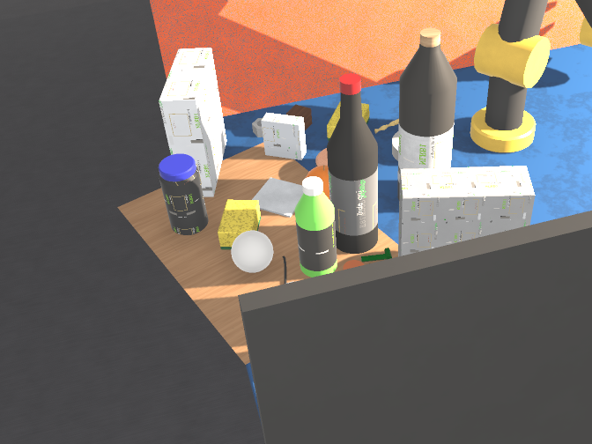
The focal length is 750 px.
**Question:** Tell me how much more distant the tile at (279, 196) is than the bottle at (315, 230).
**Answer:** approx. 0.7 feet

**Question:** Compute the norm of the vector from point (166, 198) to the bottle at (315, 230).
**Answer:** approx. 0.9 feet

**Question:** Camera-to-point (62, 415) range?
**Answer:** approx. 6.2 feet

**Question:** does the jar at (182, 194) sit further than 6 feet away from the lens
**Answer:** no

